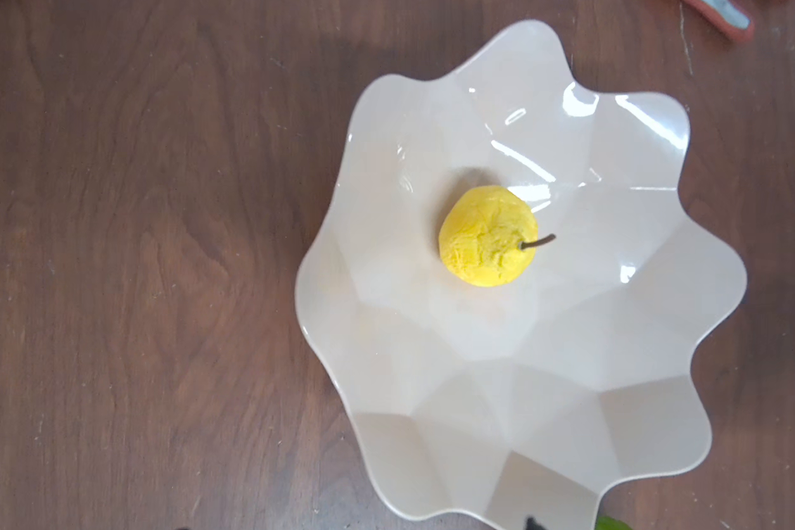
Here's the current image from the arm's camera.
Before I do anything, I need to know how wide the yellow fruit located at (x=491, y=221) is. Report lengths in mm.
52 mm

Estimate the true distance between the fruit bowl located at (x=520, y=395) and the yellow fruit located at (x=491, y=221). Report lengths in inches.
4.2 in

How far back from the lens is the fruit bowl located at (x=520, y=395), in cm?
27.0 cm

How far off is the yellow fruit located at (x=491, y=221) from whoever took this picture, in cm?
23.4 cm

